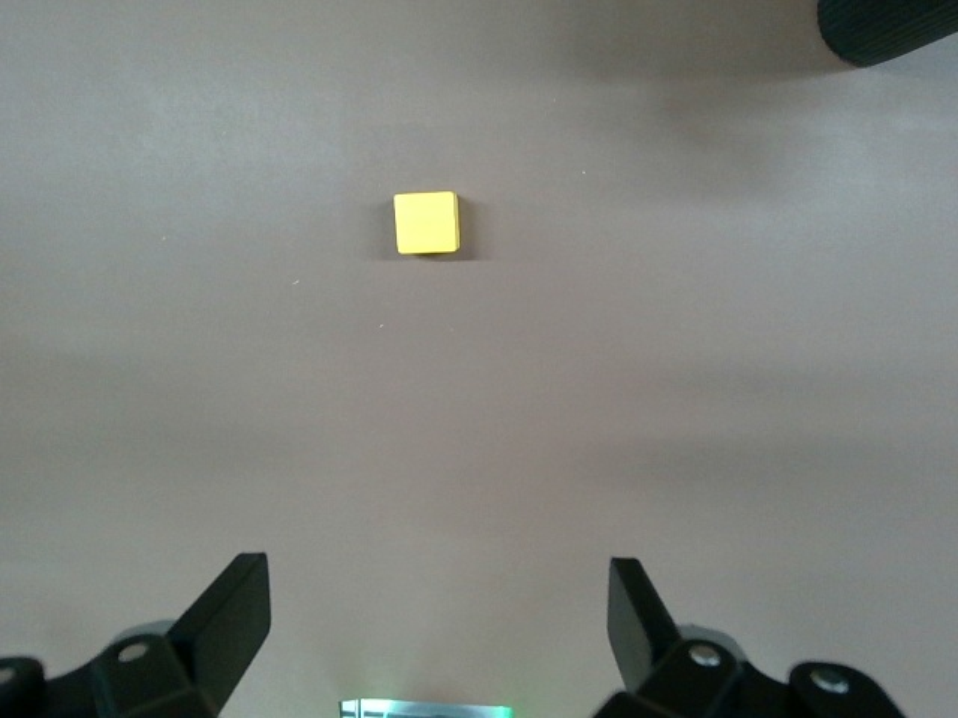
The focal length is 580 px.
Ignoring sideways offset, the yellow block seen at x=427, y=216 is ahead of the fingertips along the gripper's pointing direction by 13 inches.
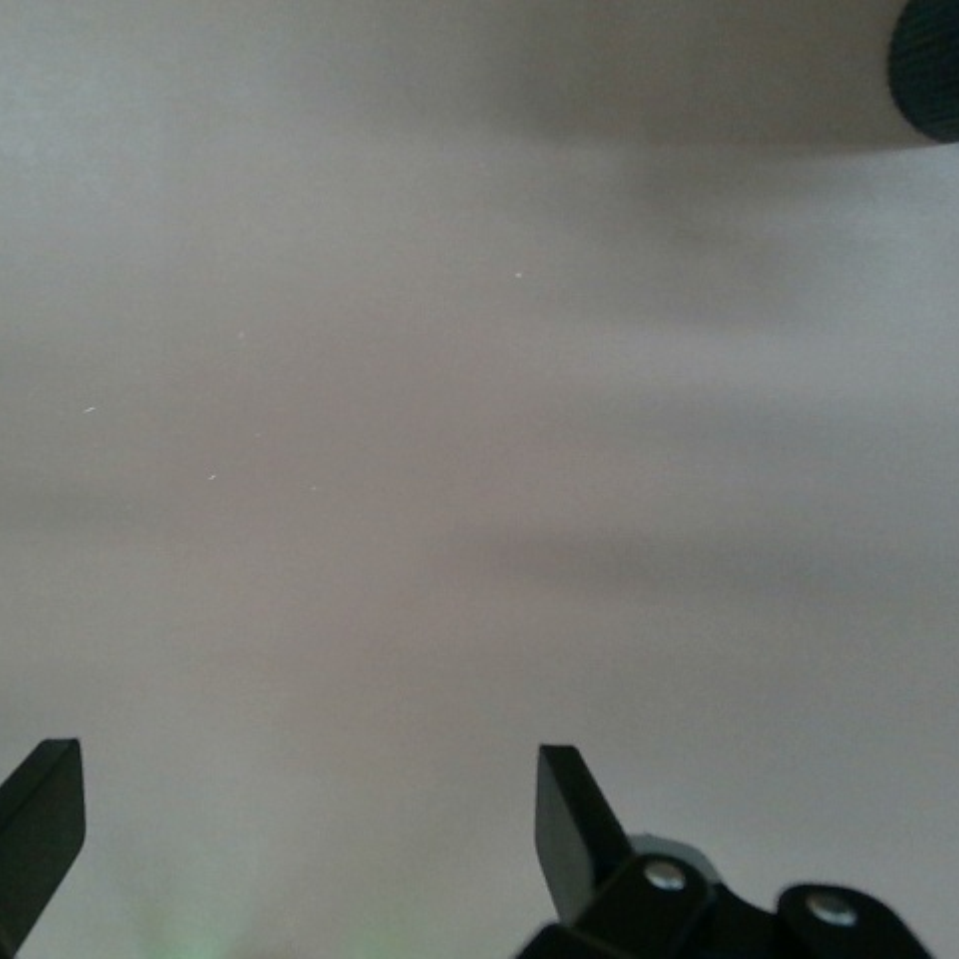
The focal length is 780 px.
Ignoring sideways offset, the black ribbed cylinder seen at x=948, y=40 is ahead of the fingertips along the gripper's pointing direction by 9 inches.
